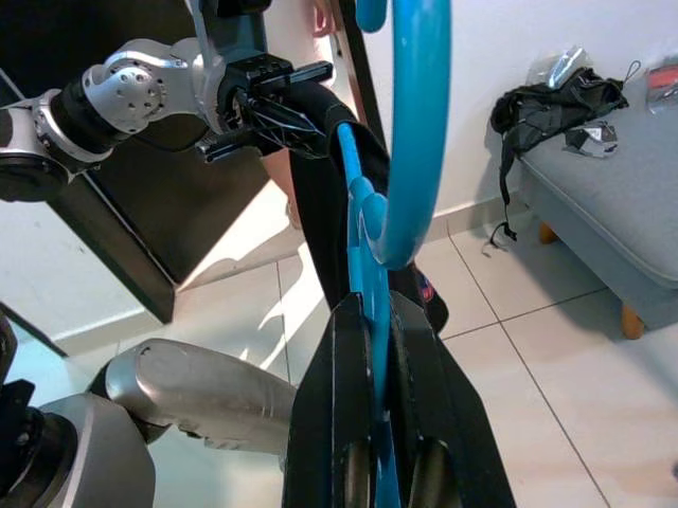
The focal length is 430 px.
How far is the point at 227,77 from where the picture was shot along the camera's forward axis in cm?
28.6

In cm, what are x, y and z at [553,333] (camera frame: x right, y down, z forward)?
(51.6, 20.2, 103.1)

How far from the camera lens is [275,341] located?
4.078 feet

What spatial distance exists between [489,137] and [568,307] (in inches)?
18.88

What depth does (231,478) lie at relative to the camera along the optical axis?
94.5cm

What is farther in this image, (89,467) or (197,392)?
(197,392)

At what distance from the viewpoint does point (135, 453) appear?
1.079ft

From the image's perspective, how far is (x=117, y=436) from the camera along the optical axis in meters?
0.32

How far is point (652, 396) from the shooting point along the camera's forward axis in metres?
0.89

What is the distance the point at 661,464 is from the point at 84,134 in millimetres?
1058

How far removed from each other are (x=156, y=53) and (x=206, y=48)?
48mm

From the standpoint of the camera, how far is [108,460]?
0.993 feet

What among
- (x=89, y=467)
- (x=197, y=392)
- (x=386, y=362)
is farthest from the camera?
(x=197, y=392)

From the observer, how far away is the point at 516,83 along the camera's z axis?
105.1 cm

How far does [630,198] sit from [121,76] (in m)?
0.86

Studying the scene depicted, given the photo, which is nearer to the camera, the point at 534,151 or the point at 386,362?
the point at 386,362

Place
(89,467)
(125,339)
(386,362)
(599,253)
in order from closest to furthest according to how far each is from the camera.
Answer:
(386,362), (89,467), (599,253), (125,339)

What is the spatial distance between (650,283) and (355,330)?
88.0 cm

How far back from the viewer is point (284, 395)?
48.6cm

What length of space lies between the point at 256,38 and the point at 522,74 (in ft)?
3.09

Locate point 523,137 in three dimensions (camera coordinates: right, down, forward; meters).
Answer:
(0.415, -0.253, 0.962)

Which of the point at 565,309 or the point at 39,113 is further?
the point at 565,309

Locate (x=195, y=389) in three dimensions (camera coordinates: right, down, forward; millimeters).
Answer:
(-128, 126, 387)
